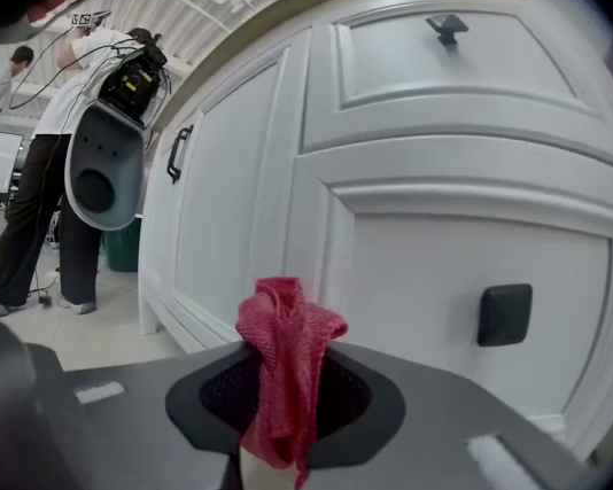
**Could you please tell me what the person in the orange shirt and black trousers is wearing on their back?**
The shirt is white; they're wearing a black backpack-like rig.

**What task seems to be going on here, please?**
A gripper seems to be holding a reddish-pink cloth near white cabinets, perhaps to wipe them.

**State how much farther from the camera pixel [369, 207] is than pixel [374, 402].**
6.8 centimeters

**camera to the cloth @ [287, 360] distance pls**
7.9 centimeters

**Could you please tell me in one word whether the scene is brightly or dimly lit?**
Brightly

